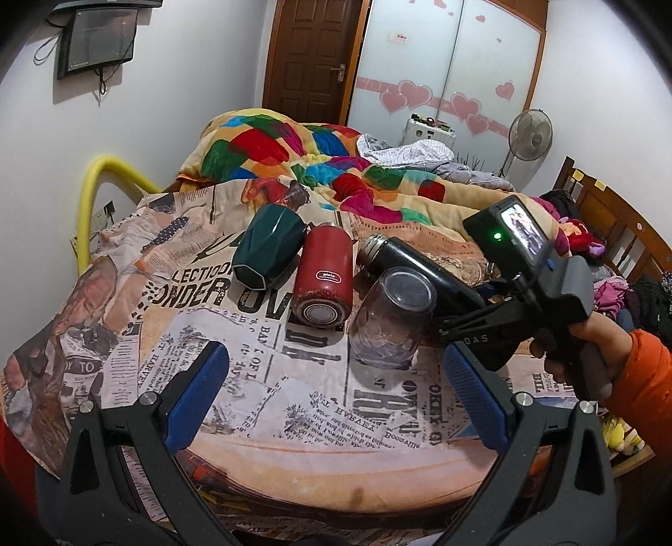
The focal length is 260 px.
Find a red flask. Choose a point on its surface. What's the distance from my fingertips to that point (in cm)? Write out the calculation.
Where the fingertips would meet: at (335, 338), depth ≈ 13.1 cm
Red flask: at (321, 276), depth ≈ 24.1 cm
Forward = object depth - fingertip depth = 24.1 - 13.1 = 11.0 cm
Right of the fingertips ≈ -1.4 cm
Down from the fingertips ≈ -2.9 cm
Distance = √(forward² + right² + down²) = √(11.0² + (-1.4)² + (-2.9)²) = 11.5 cm
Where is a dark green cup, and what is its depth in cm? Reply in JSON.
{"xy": [266, 251], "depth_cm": 26.7}
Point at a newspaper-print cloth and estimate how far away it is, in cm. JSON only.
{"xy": [269, 378], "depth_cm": 21.8}
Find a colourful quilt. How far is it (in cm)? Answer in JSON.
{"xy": [336, 159], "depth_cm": 83.4}
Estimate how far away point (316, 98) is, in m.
2.232
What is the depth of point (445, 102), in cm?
162.8
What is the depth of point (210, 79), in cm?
134.8
